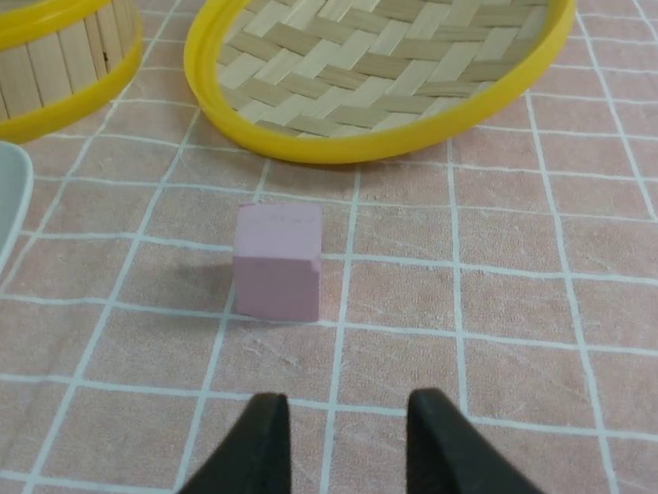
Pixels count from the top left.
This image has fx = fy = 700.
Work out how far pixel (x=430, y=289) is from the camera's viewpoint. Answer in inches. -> 11.9
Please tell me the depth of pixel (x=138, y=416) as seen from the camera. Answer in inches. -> 9.9
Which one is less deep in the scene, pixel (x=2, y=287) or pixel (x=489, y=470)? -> pixel (x=489, y=470)
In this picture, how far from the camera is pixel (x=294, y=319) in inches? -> 11.4
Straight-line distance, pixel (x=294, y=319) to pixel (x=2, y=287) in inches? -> 5.0
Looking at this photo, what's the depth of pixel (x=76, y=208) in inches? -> 13.4
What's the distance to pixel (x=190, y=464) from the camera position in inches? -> 9.4
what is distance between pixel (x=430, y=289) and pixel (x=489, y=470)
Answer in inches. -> 8.6
